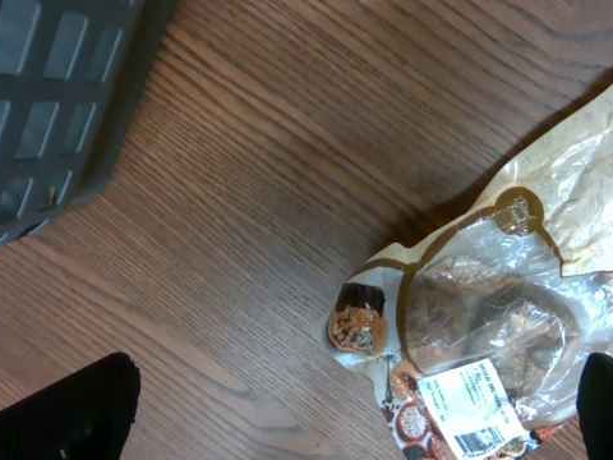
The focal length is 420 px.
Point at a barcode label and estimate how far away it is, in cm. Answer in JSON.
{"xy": [473, 414], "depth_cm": 21.2}
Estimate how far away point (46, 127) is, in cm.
17.7
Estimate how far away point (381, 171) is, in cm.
22.6
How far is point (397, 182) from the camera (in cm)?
22.5
